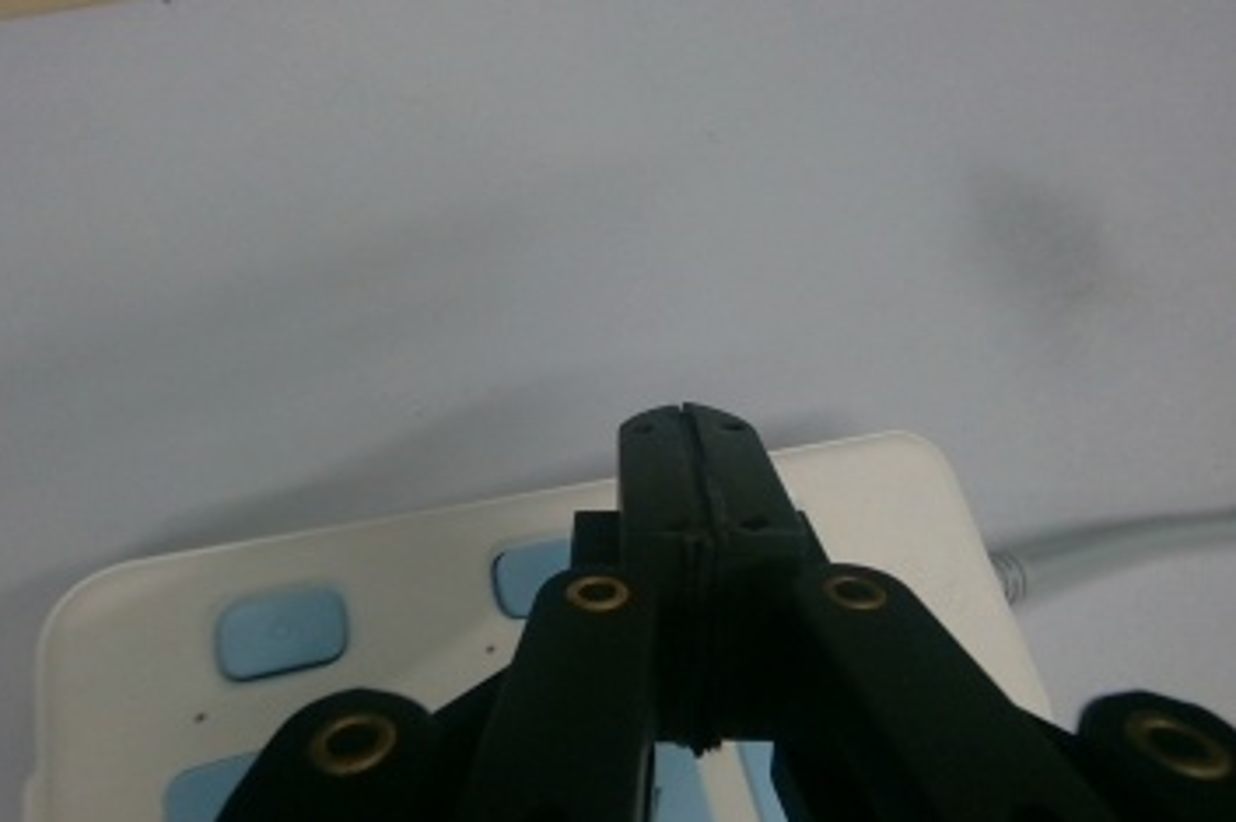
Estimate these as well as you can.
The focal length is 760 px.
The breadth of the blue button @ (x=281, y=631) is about 12 millimeters.
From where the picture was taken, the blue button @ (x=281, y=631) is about 114 millimeters away.
